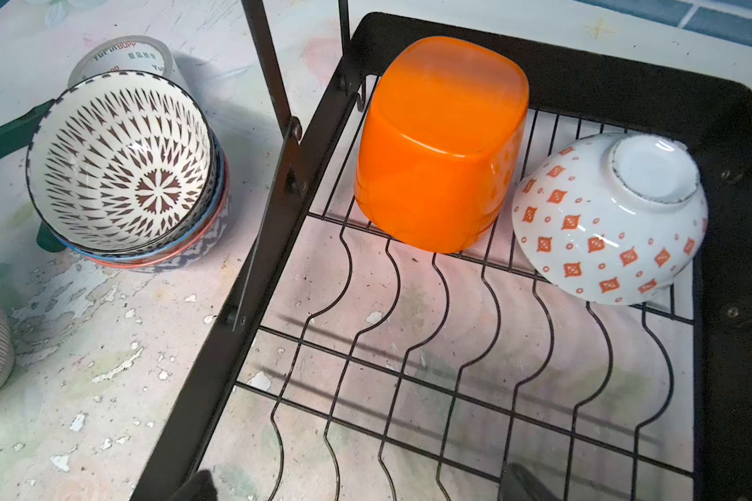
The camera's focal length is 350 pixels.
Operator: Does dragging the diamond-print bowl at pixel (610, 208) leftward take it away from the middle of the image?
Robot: No.
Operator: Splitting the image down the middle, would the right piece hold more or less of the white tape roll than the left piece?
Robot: Less.
